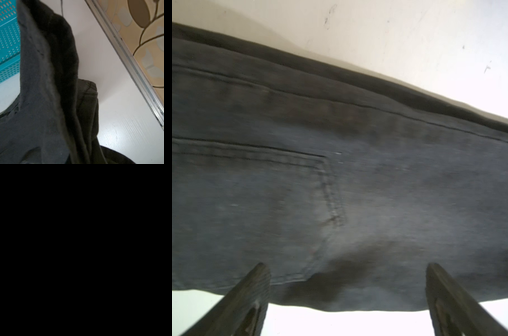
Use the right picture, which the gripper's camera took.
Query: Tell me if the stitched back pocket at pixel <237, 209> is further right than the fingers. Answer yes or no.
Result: No
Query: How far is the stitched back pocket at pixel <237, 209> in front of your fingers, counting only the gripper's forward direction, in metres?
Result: 0.051
